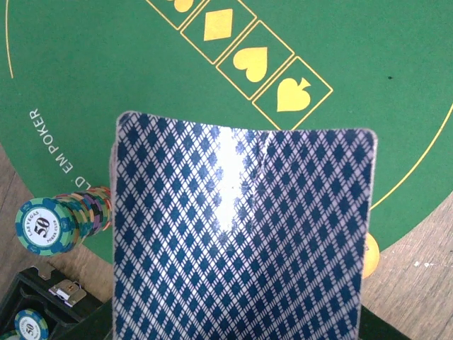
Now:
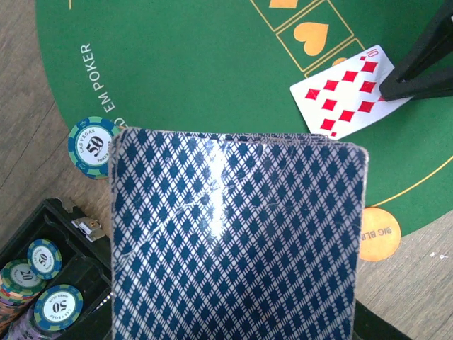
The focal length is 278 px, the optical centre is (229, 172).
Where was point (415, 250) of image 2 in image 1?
[398, 262]
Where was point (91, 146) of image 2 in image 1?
[38, 227]
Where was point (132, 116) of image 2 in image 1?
[91, 172]
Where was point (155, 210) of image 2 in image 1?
moved
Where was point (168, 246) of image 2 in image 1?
moved
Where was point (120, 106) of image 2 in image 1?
[78, 165]
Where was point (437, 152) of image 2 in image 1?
[402, 159]
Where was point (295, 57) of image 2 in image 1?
[239, 86]
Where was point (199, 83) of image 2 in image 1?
hidden
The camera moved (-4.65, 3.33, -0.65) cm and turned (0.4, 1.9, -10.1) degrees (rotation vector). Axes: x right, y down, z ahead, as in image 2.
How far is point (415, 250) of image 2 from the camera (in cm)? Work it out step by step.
Same point in image 1: (398, 262)
Lens distortion: small
Without the rotation = (398, 262) rotated by (-0.4, -1.9, 10.1) degrees = (368, 290)
Parallax in x = 368 − 415 = -47 px
Pixels from centre = 368 − 229 = 139 px
Depth = (focal length × move right − pixels from centre × move ahead) / parallax = (278 × (-4.65) − 139 × (-0.65)) / (-47) = (-1292.7 − (-90.35)) / (-47) = -1202.35 / (-47) = 25.6 cm
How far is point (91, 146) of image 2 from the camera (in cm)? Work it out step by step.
Same point in image 1: (38, 227)
Lens distortion: small
Without the rotation = (38, 227) rotated by (-0.4, -1.9, 10.1) degrees = (17, 194)
Parallax in x = 17 − 91 = -74 px
Pixels from centre = 17 − 229 = -212 px
Depth = (focal length × move right − pixels from centre × move ahead) / parallax = (278 × (-4.65) − (-212) × (-0.65)) / (-74) = (-1292.7 − 137.8) / (-74) = -1430.5 / (-74) = 19.3 cm
